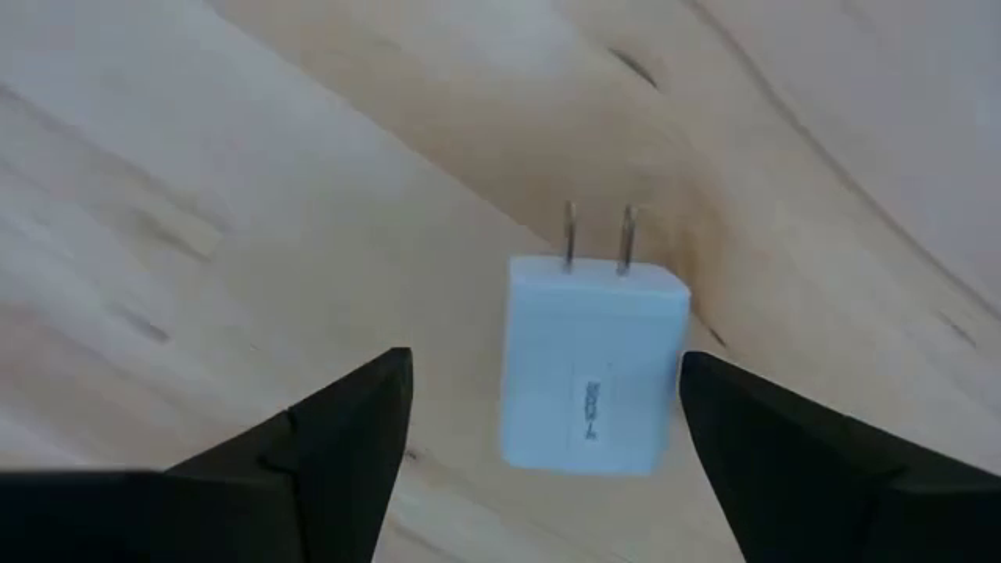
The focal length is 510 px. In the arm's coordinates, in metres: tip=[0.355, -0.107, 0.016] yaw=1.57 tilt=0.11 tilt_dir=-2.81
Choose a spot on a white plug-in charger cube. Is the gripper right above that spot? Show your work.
White plug-in charger cube: at (595, 383)
Spot straight below the gripper: (549, 367)
Offset right in the picture ≈ 0.010 m
Offset up in the picture ≈ -0.004 m
Picture right, in the arm's axes = (cos(yaw), sin(yaw)) = (cos(1.57), sin(1.57)) = (0.001, 1.000)
Picture up, in the arm's axes = (-sin(yaw), cos(yaw)) = (-1.000, 0.001)
Move = offset right × picture right + offset up × picture up = 0.010 × (0.001, 1.000) + (-0.004) × (-1.000, 0.001) = (0.004, 0.010) m
Goal = tip + move = (0.355, -0.107) + (0.004, 0.010) = (0.359, -0.097) m
Length of the move = √(0.004² + 0.010²) = 0.011 m
Lined up (within 0.02 m)? 0.011 < 0.02, so yes
